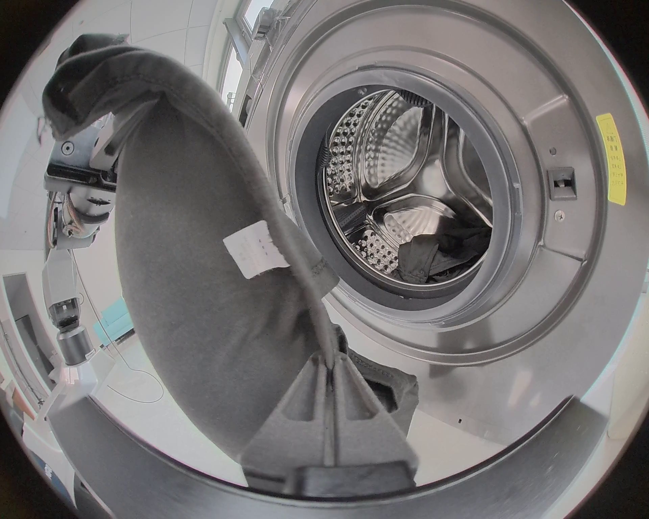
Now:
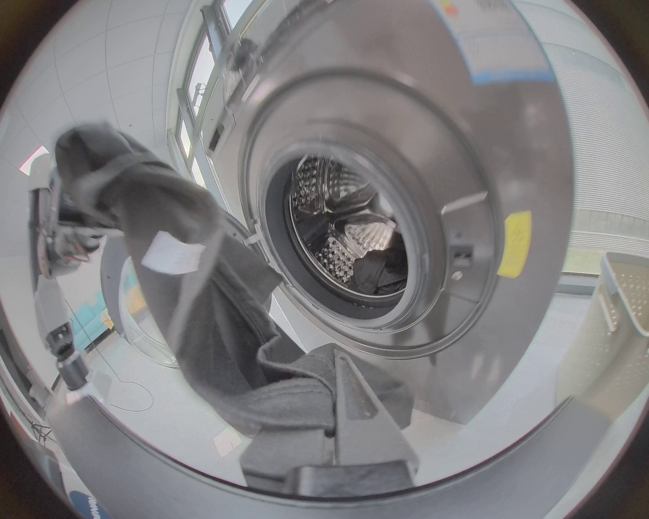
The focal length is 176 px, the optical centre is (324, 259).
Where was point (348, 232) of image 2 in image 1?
[388, 224]
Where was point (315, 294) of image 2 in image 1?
[354, 285]
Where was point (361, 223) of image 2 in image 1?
[403, 210]
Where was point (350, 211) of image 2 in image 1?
[390, 196]
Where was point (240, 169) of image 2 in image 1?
[268, 140]
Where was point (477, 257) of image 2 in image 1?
[580, 183]
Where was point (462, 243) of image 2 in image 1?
[560, 164]
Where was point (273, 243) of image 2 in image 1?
[305, 225]
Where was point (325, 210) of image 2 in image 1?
[361, 198]
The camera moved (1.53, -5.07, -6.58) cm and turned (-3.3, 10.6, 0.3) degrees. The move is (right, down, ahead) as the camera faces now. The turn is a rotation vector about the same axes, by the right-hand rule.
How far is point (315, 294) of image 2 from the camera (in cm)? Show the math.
Match in image 1: (354, 285)
Lens distortion: small
Corrected for the turn = (354, 285) rotated by (3.3, -10.6, -0.3) degrees = (321, 274)
Parallax in y = 274 - 294 = -20 px
Pixels from centre = 274 - 259 = 15 px
Depth = (focal length * move down - pixels from centre * move ahead) / parallax = (176 * (-5.07) - 15 * (-6.58)) / (-20) = (-892.32 - (-98.7)) / (-20) = -793.62 / (-20) = 39.7 cm
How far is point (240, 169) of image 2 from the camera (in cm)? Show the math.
Match in image 1: (268, 140)
Lens distortion: too large to triangulate
Depth ≈ 30.1 cm
